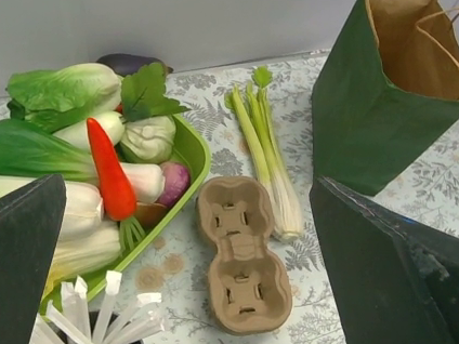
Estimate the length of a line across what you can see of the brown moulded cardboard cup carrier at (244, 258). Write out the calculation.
True size ≈ 21.4 cm
Edges: (233, 176), (255, 332)
Size in the image = sqrt((255 - 233)^2 + (332 - 176)^2) = 158 px
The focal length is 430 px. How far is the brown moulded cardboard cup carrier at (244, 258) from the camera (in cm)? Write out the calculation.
Distance from the camera = focal length * true size / size in the image = 430 * 21.4 / 158 = 58.2 cm
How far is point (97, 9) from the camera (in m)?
0.680
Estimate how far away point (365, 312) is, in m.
0.105
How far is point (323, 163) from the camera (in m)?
0.684
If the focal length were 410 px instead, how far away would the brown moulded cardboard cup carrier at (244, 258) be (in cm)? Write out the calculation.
Distance from the camera = focal length * true size / size in the image = 410 * 21.4 / 158 = 55.5 cm
